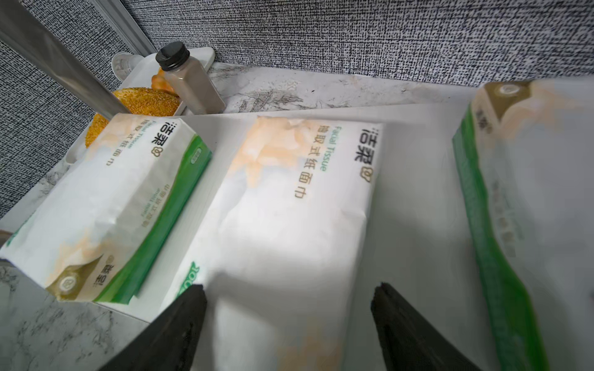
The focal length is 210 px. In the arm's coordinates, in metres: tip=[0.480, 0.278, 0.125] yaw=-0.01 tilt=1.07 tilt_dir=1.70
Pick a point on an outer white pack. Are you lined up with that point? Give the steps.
Outer white pack: pixel (273, 254)
Where the gripper would land if lowered straight down: (290, 298)
Error right in the picture ≈ -0.005 m
Error up in the picture ≈ 0.016 m
Picture right, in the arm's axes = (cos(yaw), sin(yaw)) = (cos(-0.01), sin(-0.01)) = (1.000, -0.010)
Picture up, in the arm's axes = (-sin(yaw), cos(yaw)) = (0.010, 1.000)
Move = error right × picture right + error up × picture up = -0.005 × (1.000, -0.010) + 0.016 × (0.010, 1.000) = (-0.005, 0.016) m
Goal = tip + move = (0.480, 0.278) + (-0.005, 0.016) = (0.475, 0.294) m
Distance to move = √((-0.005)² + 0.016²) = 0.017 m
Lined up (within 0.02 m)? 0.017 < 0.02, so yes
